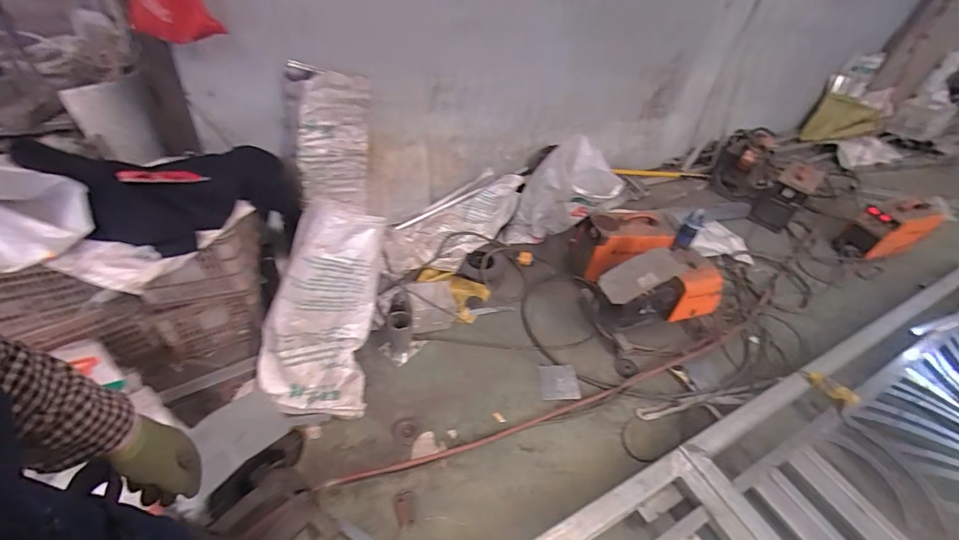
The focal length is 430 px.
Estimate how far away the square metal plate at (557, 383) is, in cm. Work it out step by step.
Edge pixels: (539, 383), (578, 383)
Real size ≈ 15.8 cm
Apparent size = 578 - 539 = 39 px
Depth = focal length · real size / apparent size = 430 · 15.8 / 39 = 174.2 cm
